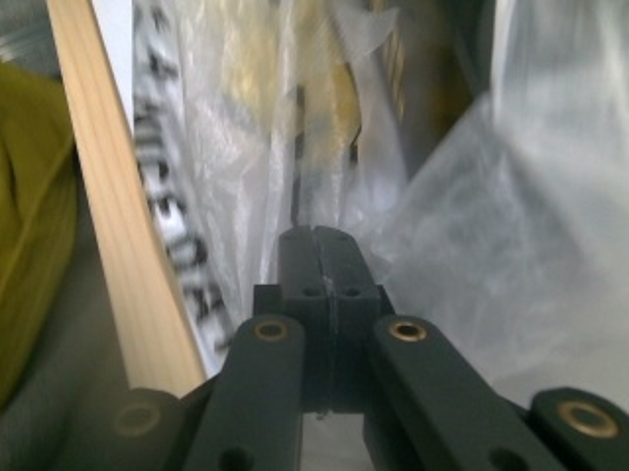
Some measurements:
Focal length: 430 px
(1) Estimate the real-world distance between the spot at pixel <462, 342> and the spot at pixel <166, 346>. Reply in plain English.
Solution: Close to 10.4 centimetres.
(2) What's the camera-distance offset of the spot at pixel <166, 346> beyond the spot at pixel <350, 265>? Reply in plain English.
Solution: My estimate is 3.7 centimetres.
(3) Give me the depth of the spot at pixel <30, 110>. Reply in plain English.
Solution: It's roughly 25.5 centimetres from the lens.
